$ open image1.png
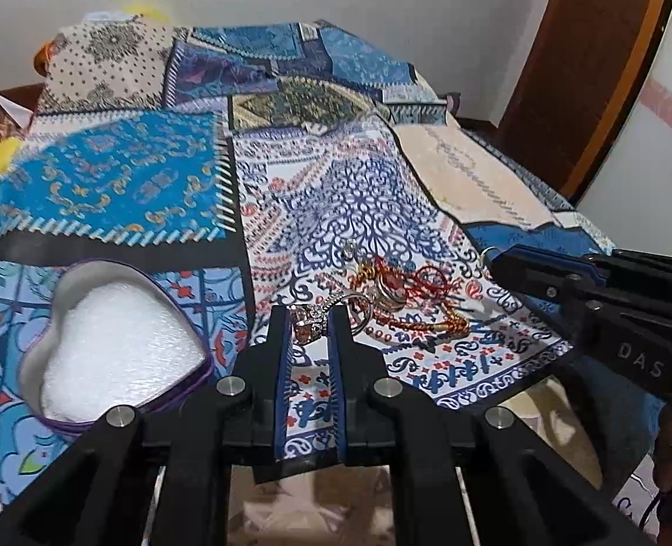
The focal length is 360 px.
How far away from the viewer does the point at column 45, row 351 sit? 5in
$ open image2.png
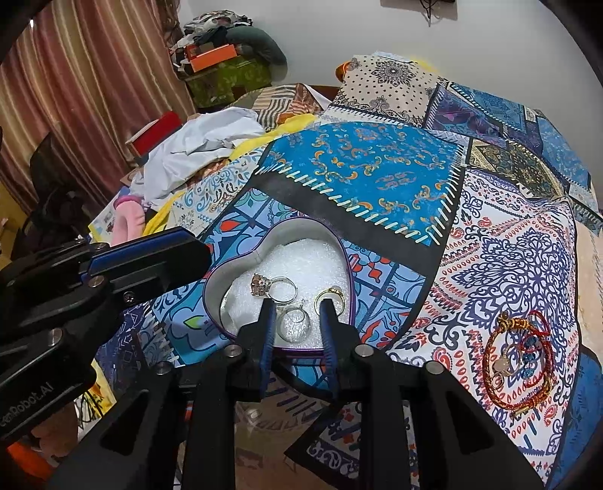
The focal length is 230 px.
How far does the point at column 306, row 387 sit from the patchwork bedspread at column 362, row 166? 9in
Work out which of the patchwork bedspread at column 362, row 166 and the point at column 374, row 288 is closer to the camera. the point at column 374, row 288
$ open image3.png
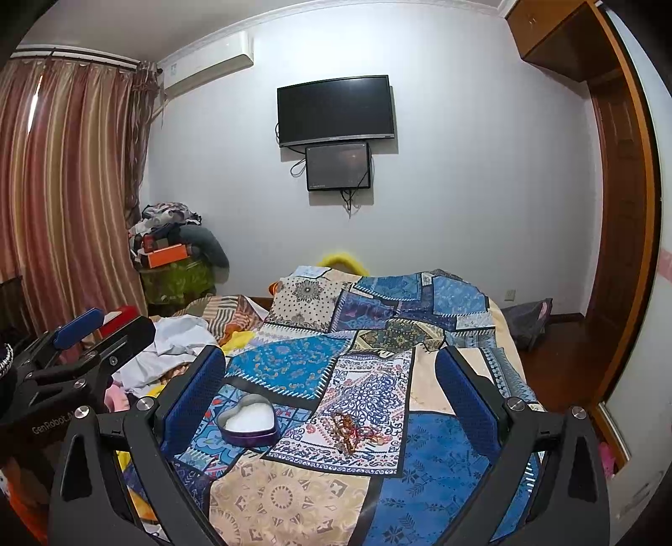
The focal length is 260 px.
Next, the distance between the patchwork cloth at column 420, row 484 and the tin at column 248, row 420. 11in
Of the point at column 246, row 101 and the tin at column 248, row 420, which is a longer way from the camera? the point at column 246, row 101
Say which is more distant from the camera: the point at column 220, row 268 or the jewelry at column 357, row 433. the point at column 220, row 268
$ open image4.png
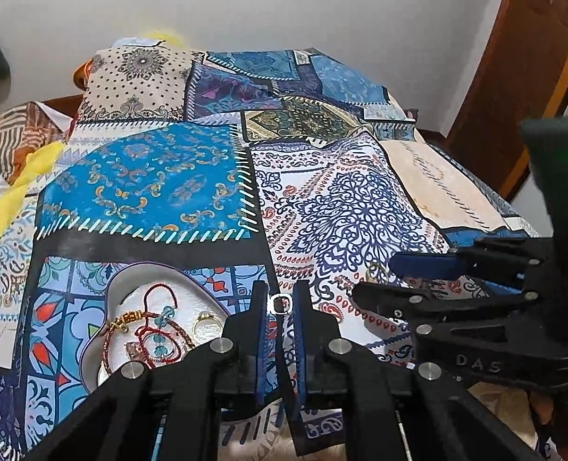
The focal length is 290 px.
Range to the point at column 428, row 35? 54in
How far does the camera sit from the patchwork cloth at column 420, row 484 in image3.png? 8in
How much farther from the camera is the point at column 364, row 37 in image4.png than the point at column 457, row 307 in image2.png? 48in
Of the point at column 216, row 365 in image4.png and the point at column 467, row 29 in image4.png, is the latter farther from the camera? yes
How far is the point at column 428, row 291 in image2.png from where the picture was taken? 6in
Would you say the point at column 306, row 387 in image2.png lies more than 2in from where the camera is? yes
